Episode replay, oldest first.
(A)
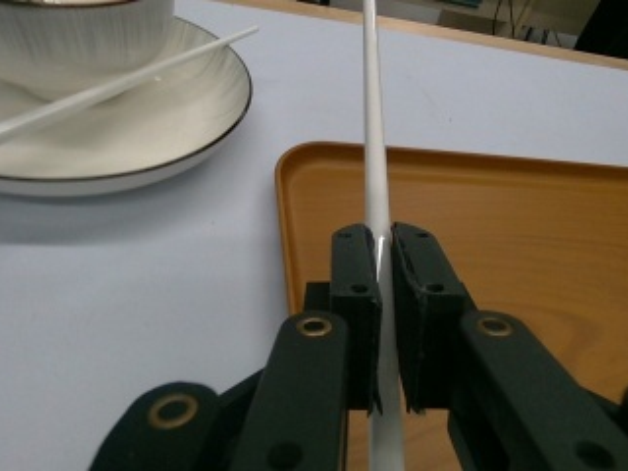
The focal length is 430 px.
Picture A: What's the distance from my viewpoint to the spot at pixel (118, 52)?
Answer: 8.2 inches.
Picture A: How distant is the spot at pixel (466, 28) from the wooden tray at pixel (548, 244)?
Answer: 69.5 inches.
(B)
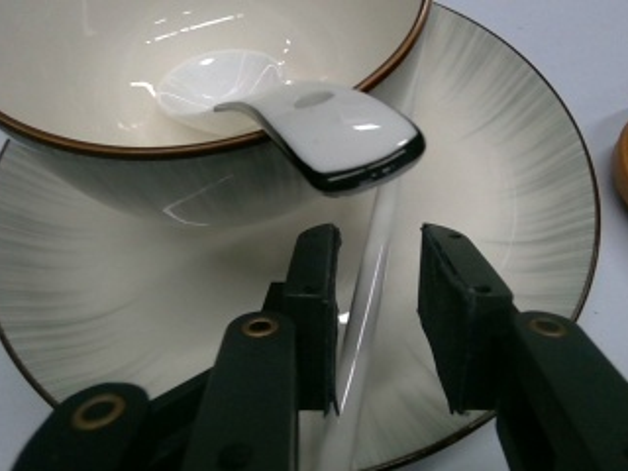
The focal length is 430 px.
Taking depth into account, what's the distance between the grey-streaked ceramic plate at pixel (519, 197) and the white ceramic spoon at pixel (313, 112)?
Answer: 4.0 inches.
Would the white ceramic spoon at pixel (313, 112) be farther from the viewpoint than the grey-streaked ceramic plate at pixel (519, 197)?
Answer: No.
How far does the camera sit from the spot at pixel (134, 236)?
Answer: 5.7 inches.
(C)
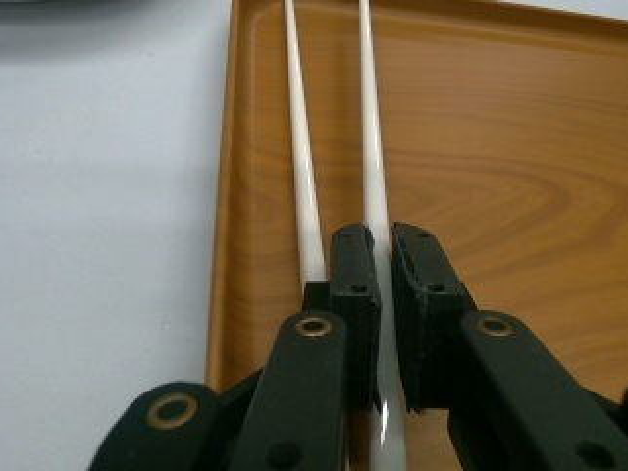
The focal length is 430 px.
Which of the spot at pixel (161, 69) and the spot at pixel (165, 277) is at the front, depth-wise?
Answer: The spot at pixel (165, 277).
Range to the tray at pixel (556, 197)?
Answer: 5.9 inches.
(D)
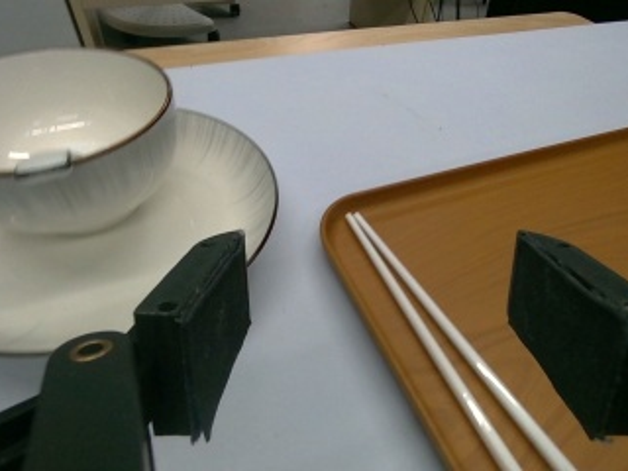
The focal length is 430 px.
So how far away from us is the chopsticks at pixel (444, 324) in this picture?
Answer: 8.2 inches.
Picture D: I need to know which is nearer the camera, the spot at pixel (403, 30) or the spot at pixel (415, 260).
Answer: The spot at pixel (415, 260).
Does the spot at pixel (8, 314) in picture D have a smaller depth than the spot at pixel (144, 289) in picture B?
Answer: No.
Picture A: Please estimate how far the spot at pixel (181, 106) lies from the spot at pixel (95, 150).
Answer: 2.4 inches.
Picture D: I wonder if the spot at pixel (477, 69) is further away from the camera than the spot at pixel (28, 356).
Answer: Yes.
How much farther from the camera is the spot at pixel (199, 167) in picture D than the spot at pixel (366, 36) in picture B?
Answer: 5.7 inches.
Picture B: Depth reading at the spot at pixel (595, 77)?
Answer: 7.2 inches.
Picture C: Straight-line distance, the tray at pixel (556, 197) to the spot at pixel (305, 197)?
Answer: 3.7 inches.
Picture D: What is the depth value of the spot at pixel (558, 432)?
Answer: 6.9 inches.
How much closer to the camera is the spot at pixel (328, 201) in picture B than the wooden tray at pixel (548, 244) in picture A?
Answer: 3.8 inches.
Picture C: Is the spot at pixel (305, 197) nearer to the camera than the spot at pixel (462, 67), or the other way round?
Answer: The spot at pixel (305, 197).
